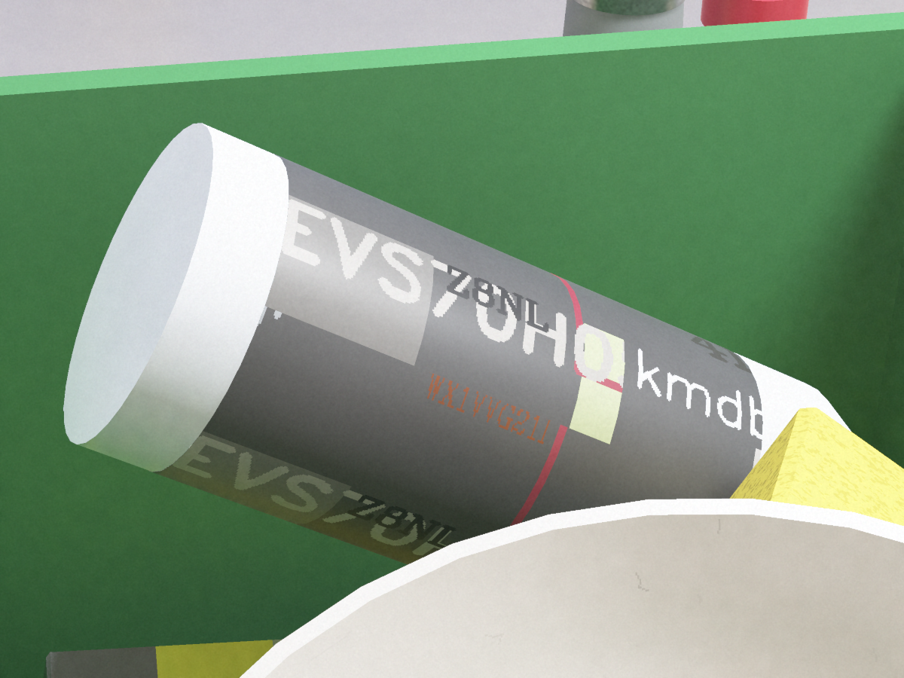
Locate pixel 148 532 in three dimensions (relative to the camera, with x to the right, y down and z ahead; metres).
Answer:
(-0.074, 0.048, 0.537)

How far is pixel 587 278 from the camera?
52.6 cm

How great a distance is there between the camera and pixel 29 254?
488 mm

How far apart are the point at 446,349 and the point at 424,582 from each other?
0.202 feet

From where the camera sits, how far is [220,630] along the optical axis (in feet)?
1.833

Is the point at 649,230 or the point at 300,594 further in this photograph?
the point at 300,594

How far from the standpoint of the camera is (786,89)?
1.674 feet

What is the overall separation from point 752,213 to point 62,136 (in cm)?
16.6

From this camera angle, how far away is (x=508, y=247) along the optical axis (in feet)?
1.694

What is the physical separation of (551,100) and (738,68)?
4.5 centimetres

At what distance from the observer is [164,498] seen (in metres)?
0.532

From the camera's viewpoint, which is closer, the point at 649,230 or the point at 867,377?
the point at 649,230

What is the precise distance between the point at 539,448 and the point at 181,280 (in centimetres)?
7.4

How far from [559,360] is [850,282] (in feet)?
0.533

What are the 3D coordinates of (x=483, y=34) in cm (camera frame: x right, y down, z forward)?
(4.3, -42.1, 302.7)

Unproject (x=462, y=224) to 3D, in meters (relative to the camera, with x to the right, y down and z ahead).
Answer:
(0.002, -0.027, 0.510)

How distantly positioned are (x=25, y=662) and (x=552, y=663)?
0.233 metres

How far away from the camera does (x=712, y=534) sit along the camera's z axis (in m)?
0.348

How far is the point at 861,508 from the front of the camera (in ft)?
1.216

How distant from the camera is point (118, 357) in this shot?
393 mm
